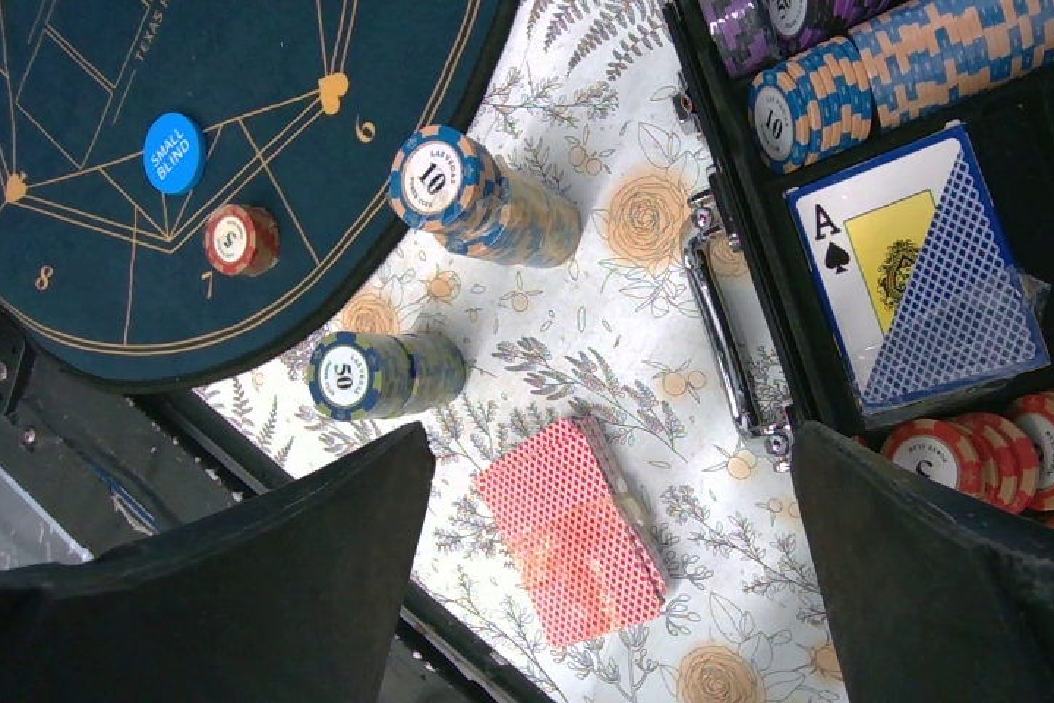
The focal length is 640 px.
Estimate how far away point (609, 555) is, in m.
0.28
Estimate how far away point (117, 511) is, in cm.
43.2
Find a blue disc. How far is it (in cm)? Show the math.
Location: (174, 153)
Endpoints: (174, 113), (174, 194)
Span in pixels = 194 − 113 = 81 px
Physical span ≈ 5.0 cm
Distance from the camera = focal length × physical span ÷ span in pixels = 640 × 5.0 ÷ 81 = 39.5 cm
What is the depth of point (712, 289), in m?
0.28
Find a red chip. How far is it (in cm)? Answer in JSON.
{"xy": [928, 447], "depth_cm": 23.0}
